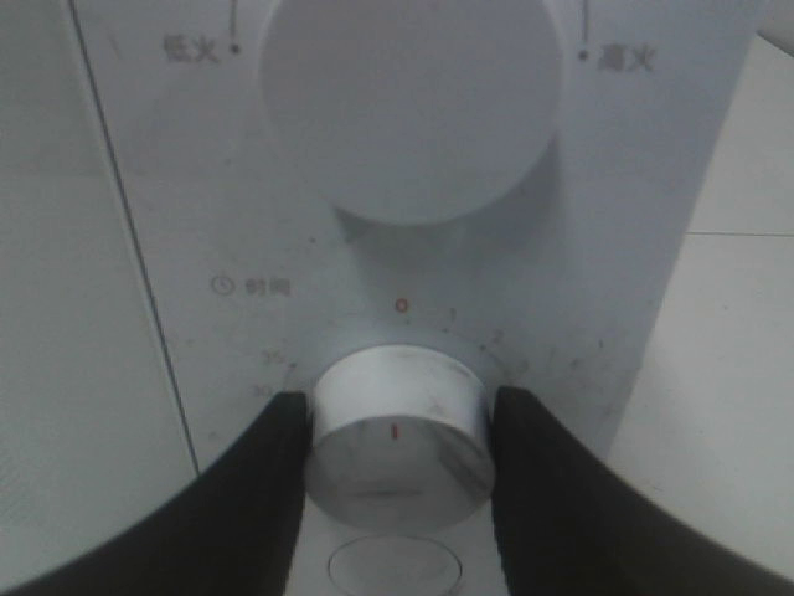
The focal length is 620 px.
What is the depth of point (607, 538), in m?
0.070
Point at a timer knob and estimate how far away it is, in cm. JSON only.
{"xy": [397, 441], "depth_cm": 10.9}
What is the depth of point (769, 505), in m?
0.239
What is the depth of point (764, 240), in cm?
39.6
